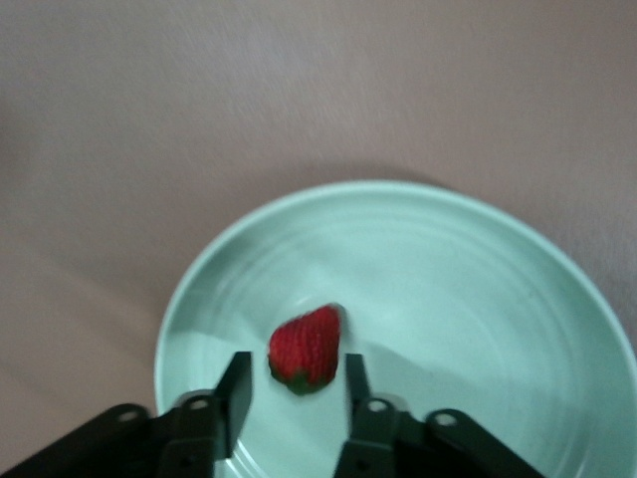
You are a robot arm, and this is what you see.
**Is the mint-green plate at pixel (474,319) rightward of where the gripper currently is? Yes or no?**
yes

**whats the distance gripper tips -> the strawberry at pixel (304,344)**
36 mm

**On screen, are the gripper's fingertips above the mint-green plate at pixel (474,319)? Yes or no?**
no

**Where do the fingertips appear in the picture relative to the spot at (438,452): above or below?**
above

